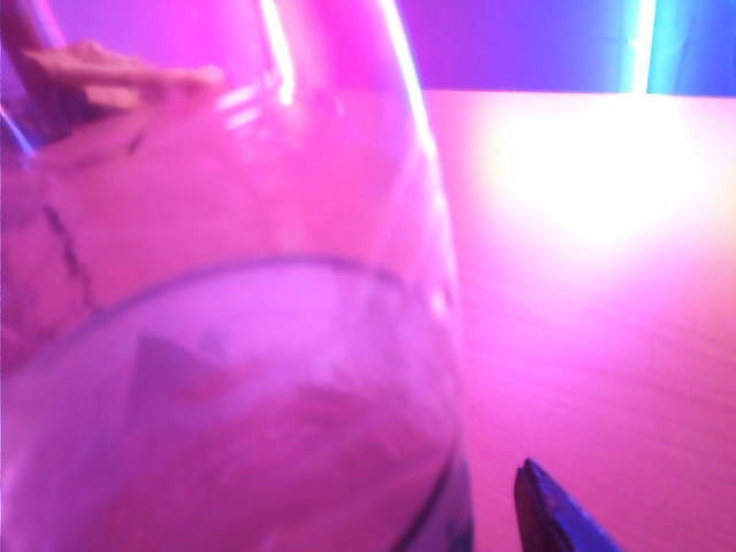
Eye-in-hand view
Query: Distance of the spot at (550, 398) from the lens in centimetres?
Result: 22.6
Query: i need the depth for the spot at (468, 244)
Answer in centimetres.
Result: 34.5
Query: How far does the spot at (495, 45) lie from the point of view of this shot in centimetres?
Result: 182.4
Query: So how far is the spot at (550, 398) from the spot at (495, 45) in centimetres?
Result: 184.2
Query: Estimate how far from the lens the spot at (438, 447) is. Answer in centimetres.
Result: 21.4
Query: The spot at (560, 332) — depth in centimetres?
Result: 25.9
